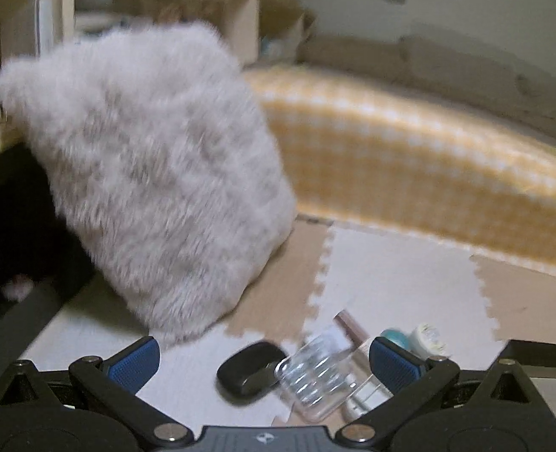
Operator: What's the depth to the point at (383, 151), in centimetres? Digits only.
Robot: 48.4
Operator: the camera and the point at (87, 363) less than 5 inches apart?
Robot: Yes.
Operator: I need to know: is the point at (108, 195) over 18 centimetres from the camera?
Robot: Yes.
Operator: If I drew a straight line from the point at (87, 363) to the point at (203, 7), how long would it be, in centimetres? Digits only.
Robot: 93.3
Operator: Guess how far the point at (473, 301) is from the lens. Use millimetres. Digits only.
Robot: 431
